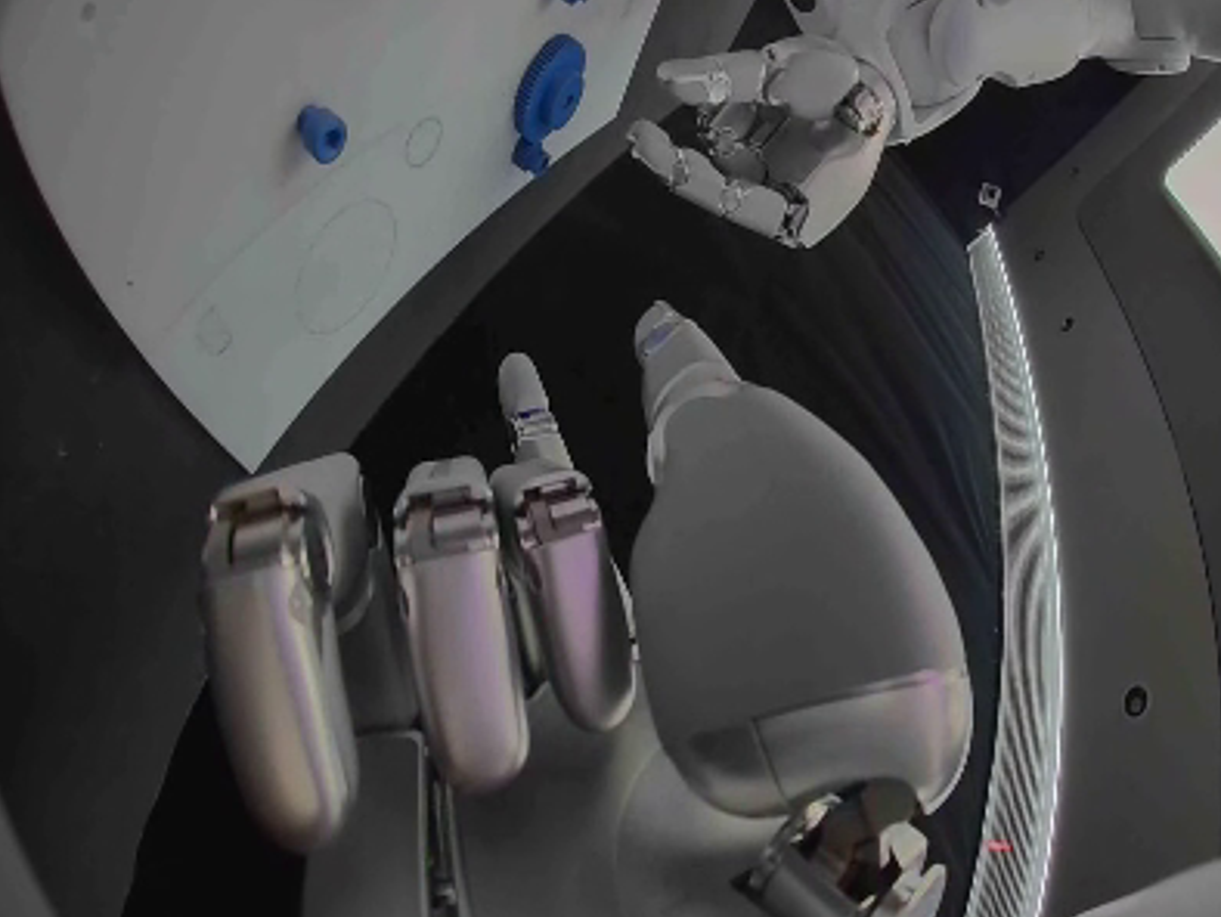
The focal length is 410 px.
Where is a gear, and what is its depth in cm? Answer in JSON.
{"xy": [550, 88], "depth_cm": 21.9}
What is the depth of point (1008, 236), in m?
2.147
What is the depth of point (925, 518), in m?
1.090
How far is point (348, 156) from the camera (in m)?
0.126
